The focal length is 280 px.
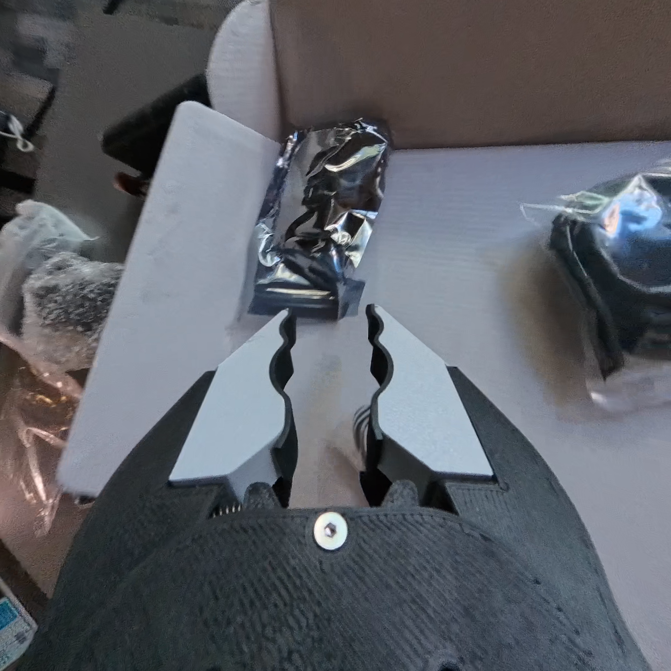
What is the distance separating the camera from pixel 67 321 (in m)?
0.273

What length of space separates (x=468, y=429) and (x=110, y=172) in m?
0.457

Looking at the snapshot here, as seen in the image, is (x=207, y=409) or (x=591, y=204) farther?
(x=591, y=204)

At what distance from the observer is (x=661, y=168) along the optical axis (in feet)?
0.419

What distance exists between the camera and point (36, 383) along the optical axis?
0.390m

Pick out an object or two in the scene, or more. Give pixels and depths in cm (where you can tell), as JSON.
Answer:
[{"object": "clear bag", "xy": [617, 261]}, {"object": "silvery foil pouch", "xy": [326, 217], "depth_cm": 17.7}]

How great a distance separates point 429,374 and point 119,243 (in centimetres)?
39.2

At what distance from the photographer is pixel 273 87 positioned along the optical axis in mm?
197

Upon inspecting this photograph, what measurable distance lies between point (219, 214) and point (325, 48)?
12.1 cm

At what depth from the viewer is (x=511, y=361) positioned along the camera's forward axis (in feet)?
0.492

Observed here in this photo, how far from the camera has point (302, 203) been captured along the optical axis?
7.37 inches

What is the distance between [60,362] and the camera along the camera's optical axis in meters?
0.288

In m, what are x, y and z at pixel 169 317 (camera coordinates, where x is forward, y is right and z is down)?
(0.167, -0.098, -0.011)

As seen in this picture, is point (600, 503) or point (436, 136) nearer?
point (600, 503)

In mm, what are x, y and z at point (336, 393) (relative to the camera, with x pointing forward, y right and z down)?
(179, 0, 37)

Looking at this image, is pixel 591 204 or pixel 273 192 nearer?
pixel 591 204

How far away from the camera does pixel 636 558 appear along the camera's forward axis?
126 mm

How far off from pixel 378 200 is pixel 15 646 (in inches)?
121.68
